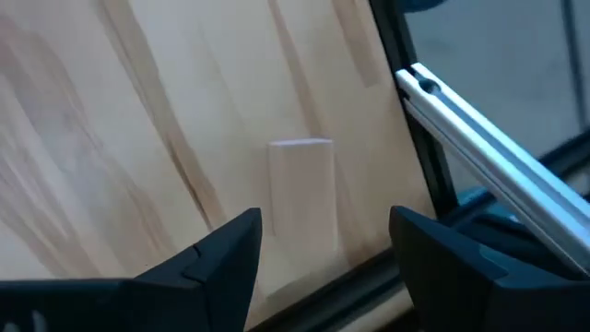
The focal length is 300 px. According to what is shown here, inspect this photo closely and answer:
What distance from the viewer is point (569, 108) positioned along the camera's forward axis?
9.75 inches

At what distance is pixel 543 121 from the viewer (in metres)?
0.240

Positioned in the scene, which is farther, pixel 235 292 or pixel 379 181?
pixel 379 181

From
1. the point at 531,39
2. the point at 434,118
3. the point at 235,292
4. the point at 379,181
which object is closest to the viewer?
the point at 235,292

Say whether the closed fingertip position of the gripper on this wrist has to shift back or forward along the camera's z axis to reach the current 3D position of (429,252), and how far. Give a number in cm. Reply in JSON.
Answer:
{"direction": "back", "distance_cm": 3.0}

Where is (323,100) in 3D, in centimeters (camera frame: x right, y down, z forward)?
(1.6, -4.3, 18.4)

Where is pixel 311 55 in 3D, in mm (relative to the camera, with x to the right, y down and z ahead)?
(8, -68, 178)

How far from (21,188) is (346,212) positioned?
178 mm

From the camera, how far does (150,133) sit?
15.8cm

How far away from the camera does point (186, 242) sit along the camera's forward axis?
0.564 feet

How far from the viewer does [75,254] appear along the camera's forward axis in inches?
6.11

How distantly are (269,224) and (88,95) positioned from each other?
11.8cm

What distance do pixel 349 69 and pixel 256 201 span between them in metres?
0.100

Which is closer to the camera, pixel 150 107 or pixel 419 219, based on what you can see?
pixel 419 219

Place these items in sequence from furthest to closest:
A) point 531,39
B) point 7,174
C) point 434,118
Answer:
point 531,39 > point 434,118 > point 7,174

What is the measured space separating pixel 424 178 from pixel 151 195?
181 mm

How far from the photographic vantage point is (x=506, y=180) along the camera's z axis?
0.507 ft

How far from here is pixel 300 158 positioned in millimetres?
184

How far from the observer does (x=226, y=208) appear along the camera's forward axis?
0.176 metres

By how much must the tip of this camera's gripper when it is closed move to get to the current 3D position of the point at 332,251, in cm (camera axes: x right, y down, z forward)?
(1.3, 3.6, 9.3)

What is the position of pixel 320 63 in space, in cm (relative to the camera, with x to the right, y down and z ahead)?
(1.4, -6.4, 18.0)

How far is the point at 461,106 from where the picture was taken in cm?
17.6

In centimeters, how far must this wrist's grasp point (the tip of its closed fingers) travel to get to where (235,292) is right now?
4.4

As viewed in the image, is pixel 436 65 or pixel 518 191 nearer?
pixel 518 191

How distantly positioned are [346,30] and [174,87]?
0.349 feet

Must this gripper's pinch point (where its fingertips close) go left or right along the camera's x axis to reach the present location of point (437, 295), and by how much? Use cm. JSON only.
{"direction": "right", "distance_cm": 2.6}

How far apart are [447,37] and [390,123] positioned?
7.1cm
